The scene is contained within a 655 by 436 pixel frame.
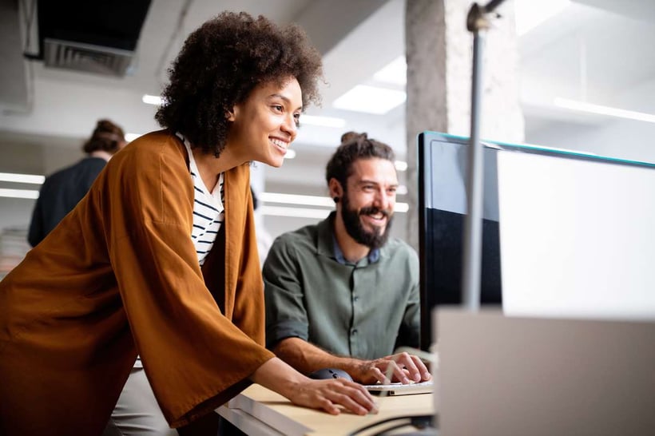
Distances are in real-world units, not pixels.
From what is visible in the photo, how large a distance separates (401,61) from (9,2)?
141 inches

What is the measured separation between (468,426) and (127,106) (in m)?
7.71

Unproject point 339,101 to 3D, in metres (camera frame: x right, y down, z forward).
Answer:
(0.16, -1.51, 7.51)

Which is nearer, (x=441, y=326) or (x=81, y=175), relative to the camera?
(x=441, y=326)

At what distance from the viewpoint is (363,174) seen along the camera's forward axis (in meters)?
2.01

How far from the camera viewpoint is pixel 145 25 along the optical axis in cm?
545

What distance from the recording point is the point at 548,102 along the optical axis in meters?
5.84

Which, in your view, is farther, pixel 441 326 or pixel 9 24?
pixel 9 24

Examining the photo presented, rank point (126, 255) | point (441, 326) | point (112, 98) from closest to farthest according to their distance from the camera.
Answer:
point (441, 326) → point (126, 255) → point (112, 98)

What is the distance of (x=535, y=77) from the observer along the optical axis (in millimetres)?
6012

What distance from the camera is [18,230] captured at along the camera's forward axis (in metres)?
5.05

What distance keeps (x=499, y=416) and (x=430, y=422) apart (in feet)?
0.75

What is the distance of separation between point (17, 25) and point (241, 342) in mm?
4649

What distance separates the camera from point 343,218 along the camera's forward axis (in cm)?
196

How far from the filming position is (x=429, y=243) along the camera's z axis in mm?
908

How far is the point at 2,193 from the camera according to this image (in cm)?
959

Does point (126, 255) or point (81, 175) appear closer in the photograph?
point (126, 255)

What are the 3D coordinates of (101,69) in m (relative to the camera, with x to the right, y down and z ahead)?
(-1.72, -1.13, 4.41)

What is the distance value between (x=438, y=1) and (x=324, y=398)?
9.00 ft

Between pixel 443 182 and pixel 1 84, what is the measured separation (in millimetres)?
6290

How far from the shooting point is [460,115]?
3.01 m

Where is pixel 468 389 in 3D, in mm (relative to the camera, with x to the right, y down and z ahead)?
(138, 168, 566)

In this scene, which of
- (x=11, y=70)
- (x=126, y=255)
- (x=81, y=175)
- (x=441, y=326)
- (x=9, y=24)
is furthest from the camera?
(x=11, y=70)
